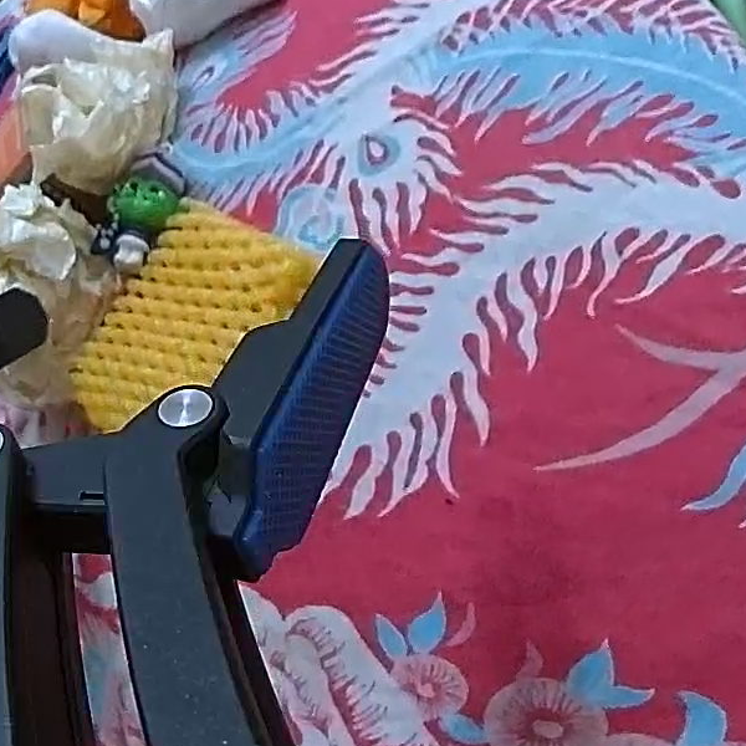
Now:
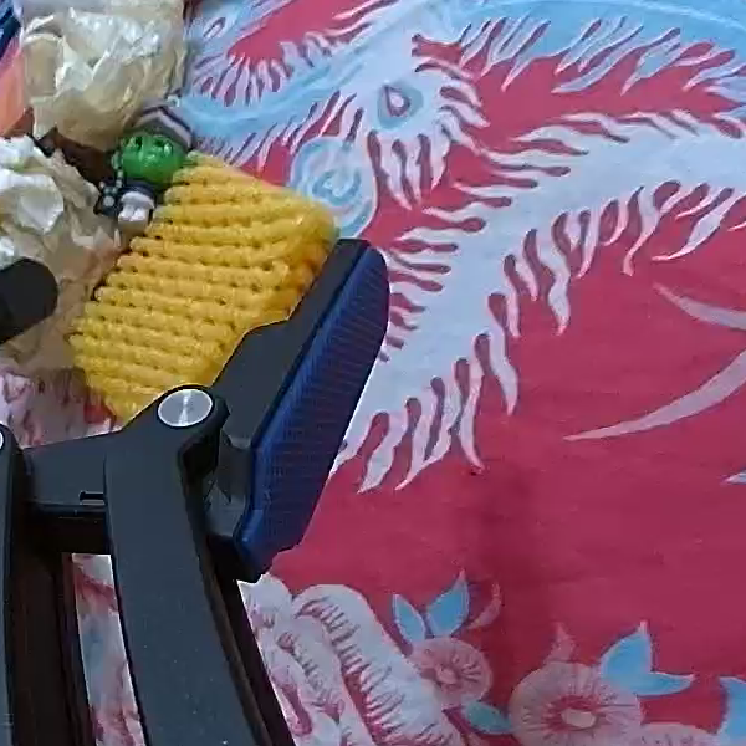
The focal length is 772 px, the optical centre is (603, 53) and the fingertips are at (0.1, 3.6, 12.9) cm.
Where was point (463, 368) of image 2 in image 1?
[439, 403]
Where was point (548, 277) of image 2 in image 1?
[518, 319]
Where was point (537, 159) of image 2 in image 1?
[507, 207]
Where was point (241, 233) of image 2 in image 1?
[231, 276]
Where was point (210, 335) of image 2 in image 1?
[203, 372]
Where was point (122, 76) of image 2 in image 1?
[116, 123]
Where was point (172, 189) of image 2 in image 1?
[165, 233]
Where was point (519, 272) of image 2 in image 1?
[490, 314]
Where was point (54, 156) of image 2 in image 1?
[63, 205]
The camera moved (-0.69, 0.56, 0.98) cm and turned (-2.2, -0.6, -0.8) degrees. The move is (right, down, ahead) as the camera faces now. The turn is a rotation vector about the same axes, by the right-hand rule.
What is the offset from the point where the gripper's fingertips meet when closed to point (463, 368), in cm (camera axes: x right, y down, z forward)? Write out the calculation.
Match in image 1: (439, 403)
Lens distortion: too large to triangulate
Depth ~ 15.2 cm
Right of the camera ~ -3.0 cm
Down from the camera ~ 6.7 cm
From the fingertips = (right, down, depth) - fingertips = (-3.0, 6.7, 15.2) - (0.1, 3.6, 12.9) = (-3.1, 3.1, 2.3) cm
Between the fingers? no
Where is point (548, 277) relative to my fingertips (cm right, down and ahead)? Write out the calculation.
Match in image 1: (518, 319)
Lens distortion: too large to triangulate
Depth ~ 15.8 cm
Right of the camera = (x - centre x) * depth / focal length = (548 - 603) * 15.8 / 772 = -1.1 cm
Down from the camera = (y - centre y) * depth / focal length = (277 - 53) * 15.8 / 772 = 4.6 cm
From the fingertips = (right, down, depth) - fingertips = (-1.1, 4.6, 15.8) - (0.1, 3.6, 12.9) = (-1.2, 1.0, 2.9) cm
Between the fingers? no
